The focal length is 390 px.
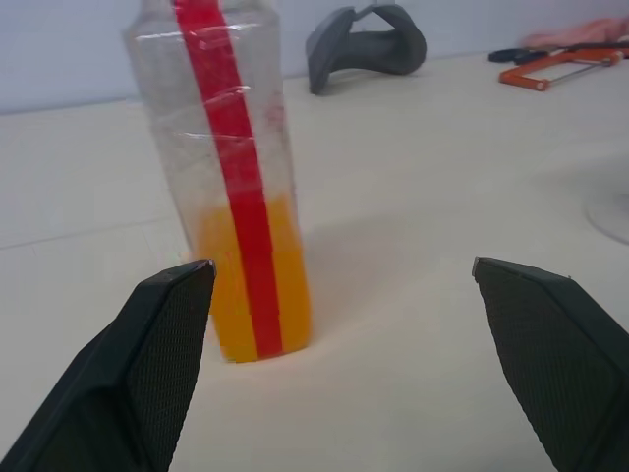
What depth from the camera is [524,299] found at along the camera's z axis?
0.08 m

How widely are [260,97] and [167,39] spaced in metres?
0.03

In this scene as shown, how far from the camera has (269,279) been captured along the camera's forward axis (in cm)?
15.5

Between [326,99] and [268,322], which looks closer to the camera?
[268,322]

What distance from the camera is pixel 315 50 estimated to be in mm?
495

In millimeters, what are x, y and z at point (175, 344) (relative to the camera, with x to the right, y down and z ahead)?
(-28, 21, 74)

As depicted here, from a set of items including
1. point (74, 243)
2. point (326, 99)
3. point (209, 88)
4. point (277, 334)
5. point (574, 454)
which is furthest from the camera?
point (326, 99)

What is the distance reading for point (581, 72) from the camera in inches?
21.83

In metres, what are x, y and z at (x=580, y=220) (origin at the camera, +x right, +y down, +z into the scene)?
(0.165, -0.009, 0.247)

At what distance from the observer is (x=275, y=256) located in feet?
0.49

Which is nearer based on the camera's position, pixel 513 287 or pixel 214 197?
pixel 513 287

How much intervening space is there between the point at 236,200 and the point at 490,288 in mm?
87

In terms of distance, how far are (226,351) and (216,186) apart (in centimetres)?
7.8

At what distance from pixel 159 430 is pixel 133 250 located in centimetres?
21.4

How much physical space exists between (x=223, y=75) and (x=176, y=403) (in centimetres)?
9.5

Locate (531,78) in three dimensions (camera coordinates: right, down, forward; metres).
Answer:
(0.274, -0.203, 0.505)

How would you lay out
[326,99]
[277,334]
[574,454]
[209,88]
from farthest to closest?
[326,99], [277,334], [209,88], [574,454]

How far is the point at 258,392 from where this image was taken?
0.534ft

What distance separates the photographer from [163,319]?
70mm

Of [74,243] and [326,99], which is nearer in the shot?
[74,243]

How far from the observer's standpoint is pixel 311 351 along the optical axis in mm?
179

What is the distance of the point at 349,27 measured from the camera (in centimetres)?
51.8

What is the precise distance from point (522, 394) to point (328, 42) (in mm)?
499
